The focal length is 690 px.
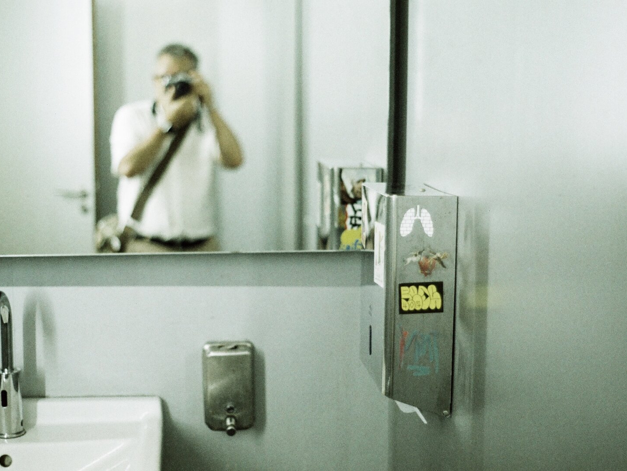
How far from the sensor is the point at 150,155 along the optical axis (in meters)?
1.16

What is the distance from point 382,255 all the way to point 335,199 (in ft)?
0.77

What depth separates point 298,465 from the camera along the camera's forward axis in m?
1.27

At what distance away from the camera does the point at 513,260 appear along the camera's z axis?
0.83 m

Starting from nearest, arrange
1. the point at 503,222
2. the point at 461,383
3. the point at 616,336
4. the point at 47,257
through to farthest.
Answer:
the point at 616,336
the point at 503,222
the point at 461,383
the point at 47,257

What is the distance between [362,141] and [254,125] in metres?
0.19

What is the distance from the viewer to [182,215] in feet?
3.88

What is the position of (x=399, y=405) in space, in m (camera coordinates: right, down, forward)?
(0.14, 0.27, 1.10)

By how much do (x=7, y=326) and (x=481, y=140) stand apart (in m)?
0.81

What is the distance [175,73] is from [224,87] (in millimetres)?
84

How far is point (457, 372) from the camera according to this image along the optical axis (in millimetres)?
1010

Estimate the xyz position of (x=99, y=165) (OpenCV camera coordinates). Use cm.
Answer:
(-36, -12, 115)

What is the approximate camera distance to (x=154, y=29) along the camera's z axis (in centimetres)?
113

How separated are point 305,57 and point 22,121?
480 mm

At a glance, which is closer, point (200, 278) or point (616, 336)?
point (616, 336)

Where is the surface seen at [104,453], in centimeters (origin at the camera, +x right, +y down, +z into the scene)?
(-35, 37, 116)

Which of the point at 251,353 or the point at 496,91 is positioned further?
the point at 251,353

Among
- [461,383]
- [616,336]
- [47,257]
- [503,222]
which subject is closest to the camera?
[616,336]

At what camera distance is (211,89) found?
116 cm

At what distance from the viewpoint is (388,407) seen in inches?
50.0

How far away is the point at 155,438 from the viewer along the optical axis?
116 cm

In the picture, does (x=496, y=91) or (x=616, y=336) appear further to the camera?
(x=496, y=91)

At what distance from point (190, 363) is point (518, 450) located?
61cm
